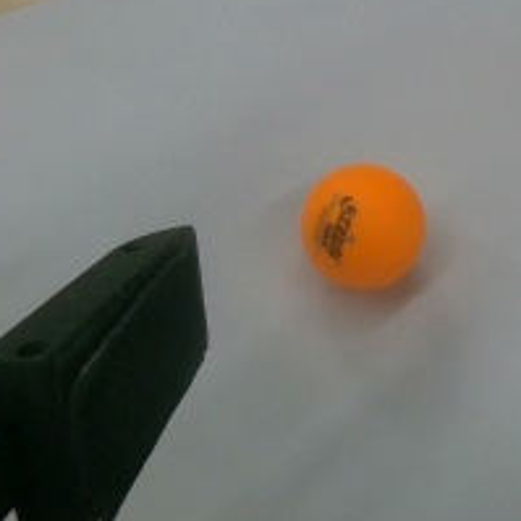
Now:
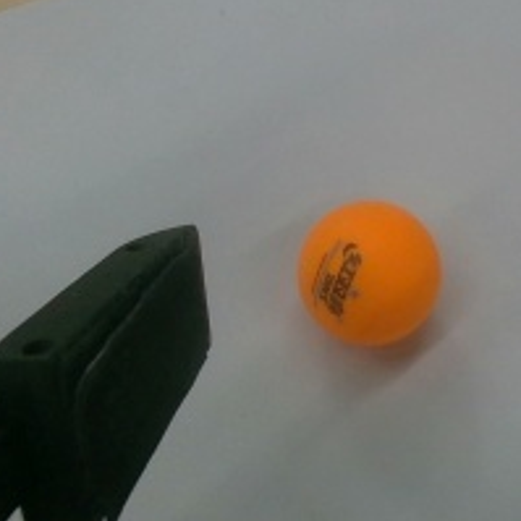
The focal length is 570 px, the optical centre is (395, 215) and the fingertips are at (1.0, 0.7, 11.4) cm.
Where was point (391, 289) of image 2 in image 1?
[383, 239]
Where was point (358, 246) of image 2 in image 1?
[353, 199]
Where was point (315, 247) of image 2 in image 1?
[316, 202]
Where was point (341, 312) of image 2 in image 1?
[340, 256]
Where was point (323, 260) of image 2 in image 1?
[323, 212]
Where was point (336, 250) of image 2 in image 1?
[334, 202]
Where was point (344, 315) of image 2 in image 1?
[342, 258]
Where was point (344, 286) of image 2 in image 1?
[341, 233]
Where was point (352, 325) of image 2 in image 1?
[349, 268]
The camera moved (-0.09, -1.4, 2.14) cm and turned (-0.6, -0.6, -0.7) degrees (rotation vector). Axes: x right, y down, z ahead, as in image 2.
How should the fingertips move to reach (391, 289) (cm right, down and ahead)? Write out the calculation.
Same point in image 1: (383, 239)
Lens distortion: small
Without the rotation = (383, 239) rotated by (0.6, 0.6, 0.7) degrees = (389, 233)
Parallax in y = 233 - 289 = -56 px
Pixels from centre = 233 - 215 = 18 px
Depth = (focal length · move down - pixels from centre · move ahead) / parallax = (570 · (-1.4) - 18 · 2.14) / (-56) = (-798 - 38.52) / (-56) = -836.52 / (-56) = 14.9 cm
Right of the camera = (x - centre x) · depth / focal length = (391 - 395) · 14.9 / 570 = -0.1 cm
Down from the camera = (y - centre y) · depth / focal length = (289 - 215) · 14.9 / 570 = 1.9 cm
From the fingertips = (right, down, depth) - fingertips = (-0.1, 1.9, 14.9) - (1.0, 0.7, 11.4) = (-1.1, 1.2, 3.5) cm
Between the fingers? no
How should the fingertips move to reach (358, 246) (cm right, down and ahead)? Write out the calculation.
Same point in image 1: (353, 199)
Lens distortion: small
Without the rotation = (353, 199) rotated by (0.6, 0.6, 0.7) degrees = (359, 193)
Parallax in y = 193 - 246 = -53 px
Pixels from centre = 193 - 215 = -22 px
Depth = (focal length · move down - pixels from centre · move ahead) / parallax = (570 · (-1.4) - (-22) · 2.14) / (-53) = (-798 - (-47.08)) / (-53) = -750.92 / (-53) = 14.2 cm
Right of the camera = (x - centre x) · depth / focal length = (358 - 395) · 14.2 / 570 = -0.9 cm
Down from the camera = (y - centre y) · depth / focal length = (246 - 215) · 14.2 / 570 = 0.8 cm
From the fingertips = (right, down, depth) - fingertips = (-0.9, 0.8, 14.2) - (1.0, 0.7, 11.4) = (-1.9, 0.1, 2.8) cm
Between the fingers? no
